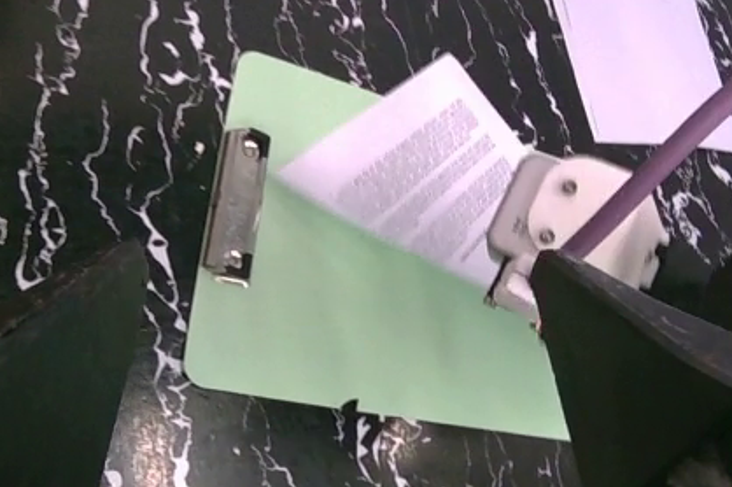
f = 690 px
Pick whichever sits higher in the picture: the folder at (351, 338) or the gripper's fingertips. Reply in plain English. The gripper's fingertips are higher in the picture.
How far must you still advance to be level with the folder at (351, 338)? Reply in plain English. 11.3 centimeters forward.
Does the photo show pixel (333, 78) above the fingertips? Yes.
